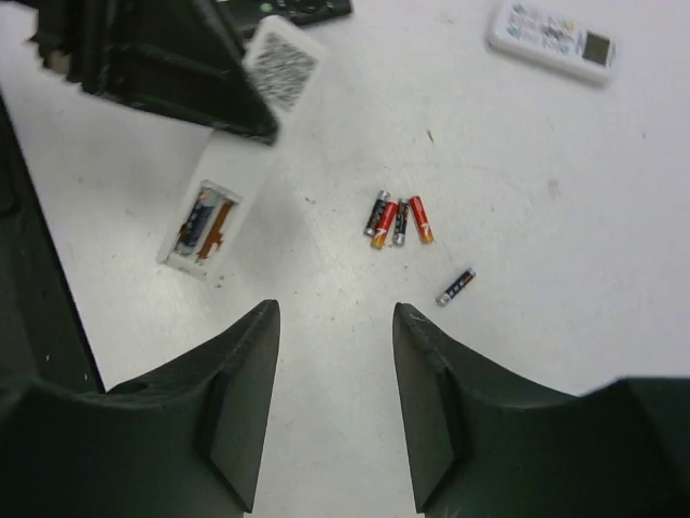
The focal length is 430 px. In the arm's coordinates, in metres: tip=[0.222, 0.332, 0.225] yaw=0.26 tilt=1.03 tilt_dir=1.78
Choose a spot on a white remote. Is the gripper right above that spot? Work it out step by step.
White remote: pixel (564, 43)
Where the gripper would land: (313, 319)
Error right in the image ≈ 0.237 m
Error up in the image ≈ 0.265 m
Image right, in the arm's axes = (cos(yaw), sin(yaw)) = (cos(0.26), sin(0.26)) = (0.966, 0.257)
Image up, in the arm's axes = (-sin(yaw), cos(yaw)) = (-0.257, 0.966)
Move = error right · image right + error up · image up = 0.237 · (0.966, 0.257) + 0.265 · (-0.257, 0.966) = (0.161, 0.317) m
New position = tip + move = (0.222, 0.332) + (0.161, 0.317) = (0.383, 0.649) m
Length of the move = √(0.161² + 0.317²) = 0.356 m
Lined up (within 0.02 m)? 0.356 ≥ 0.02, so no
